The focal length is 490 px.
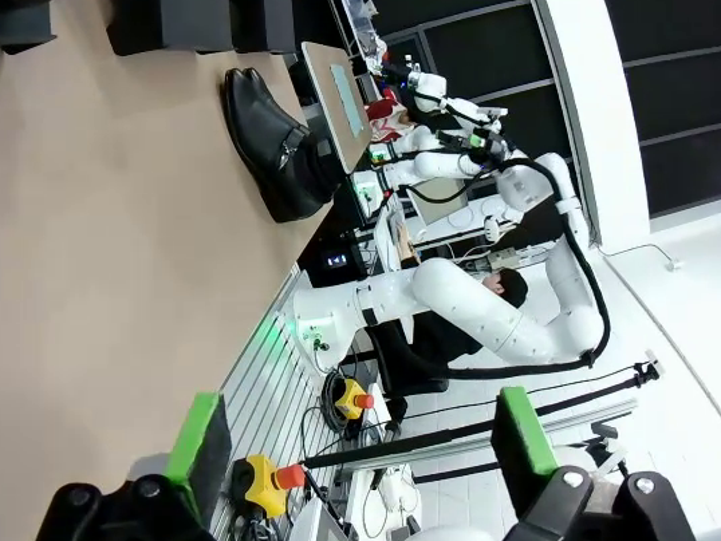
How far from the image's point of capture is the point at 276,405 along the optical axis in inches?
36.09

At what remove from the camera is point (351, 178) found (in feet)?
6.32

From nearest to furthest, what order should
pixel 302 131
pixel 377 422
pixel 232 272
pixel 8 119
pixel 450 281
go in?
pixel 8 119 → pixel 232 272 → pixel 302 131 → pixel 450 281 → pixel 377 422

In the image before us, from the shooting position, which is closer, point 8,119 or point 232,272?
point 8,119

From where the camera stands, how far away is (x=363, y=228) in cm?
205.1

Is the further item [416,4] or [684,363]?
[416,4]

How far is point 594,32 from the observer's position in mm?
3252

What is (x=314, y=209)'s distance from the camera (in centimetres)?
79.0

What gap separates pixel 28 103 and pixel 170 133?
0.23 metres

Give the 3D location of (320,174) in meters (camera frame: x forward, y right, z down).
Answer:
(0.790, -0.065, -0.158)

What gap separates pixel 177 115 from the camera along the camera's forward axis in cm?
56.4

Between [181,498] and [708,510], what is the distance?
7.288 feet

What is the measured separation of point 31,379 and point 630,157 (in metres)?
4.19

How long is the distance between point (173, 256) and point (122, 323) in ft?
0.40

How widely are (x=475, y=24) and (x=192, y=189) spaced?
3.90 m

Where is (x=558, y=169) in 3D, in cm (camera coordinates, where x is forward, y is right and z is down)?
(104.9, 45.9, -23.4)

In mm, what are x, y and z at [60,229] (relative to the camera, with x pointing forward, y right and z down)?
(338, -241, -32)

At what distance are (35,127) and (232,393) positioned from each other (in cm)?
55.8

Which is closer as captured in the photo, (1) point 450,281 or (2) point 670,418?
(1) point 450,281

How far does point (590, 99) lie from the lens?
11.314 ft

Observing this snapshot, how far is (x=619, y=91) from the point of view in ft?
11.04

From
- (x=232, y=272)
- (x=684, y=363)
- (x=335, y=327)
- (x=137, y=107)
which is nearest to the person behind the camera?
(x=137, y=107)

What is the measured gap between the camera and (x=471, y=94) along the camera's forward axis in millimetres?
3954
